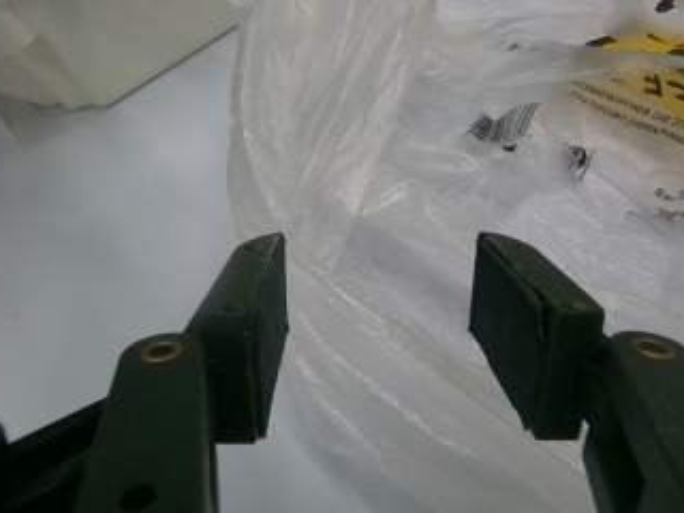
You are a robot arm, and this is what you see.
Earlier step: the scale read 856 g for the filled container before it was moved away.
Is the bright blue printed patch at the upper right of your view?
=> That patch is yellow, not blue.
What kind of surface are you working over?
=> A plain, pale white-grey surface
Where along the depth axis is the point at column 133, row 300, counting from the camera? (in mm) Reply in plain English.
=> About 210 mm.
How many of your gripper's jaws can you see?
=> I can see two gripper jaws.
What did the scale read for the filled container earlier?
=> 856 g
